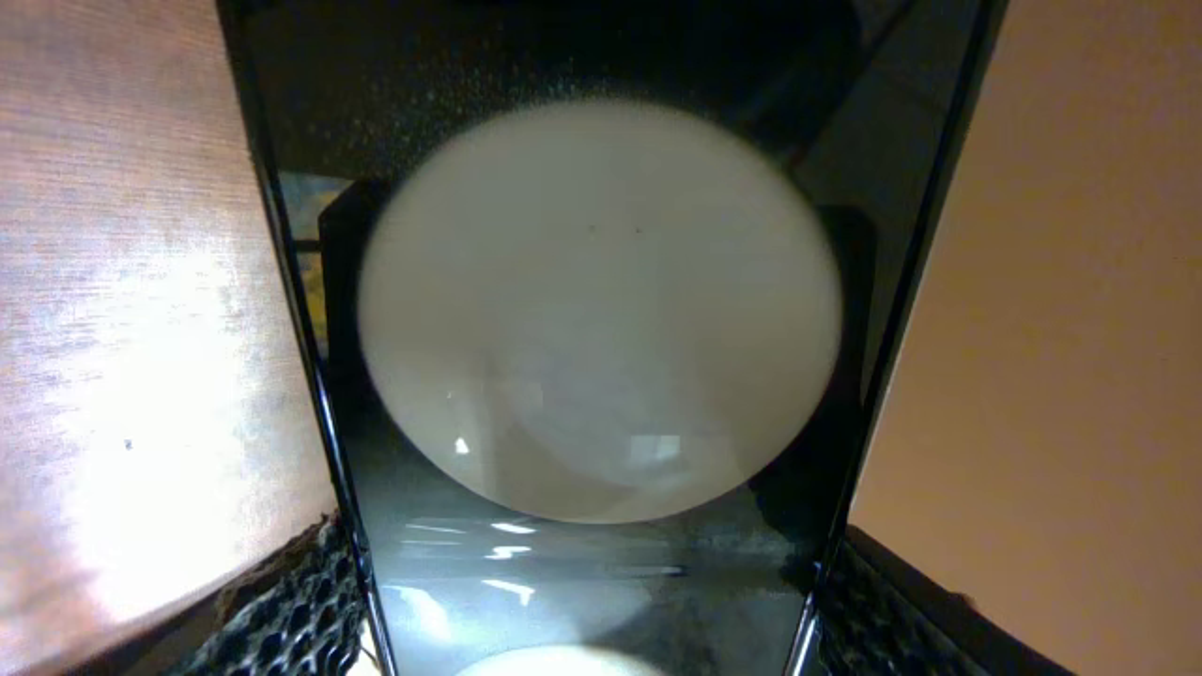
1. What's the depth of the pale wall plate at pixel (603, 299) in this frame? Report lengths in centimetres.
7.3
2. The pale wall plate at pixel (603, 299) — how wide is it in reality? Report lengths in centimetres.
5.7
